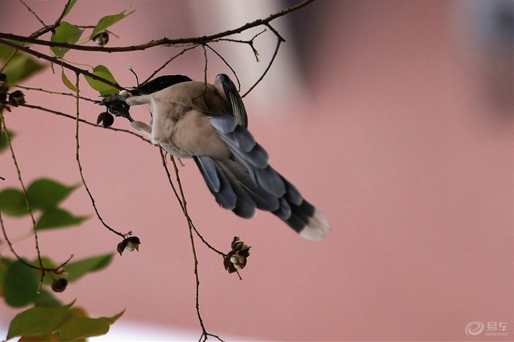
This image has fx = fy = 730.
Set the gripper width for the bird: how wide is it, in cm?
6.6 cm
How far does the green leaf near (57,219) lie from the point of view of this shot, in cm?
71.0 cm
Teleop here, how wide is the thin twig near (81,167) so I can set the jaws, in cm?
0.2 cm
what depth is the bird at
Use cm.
66.1 cm
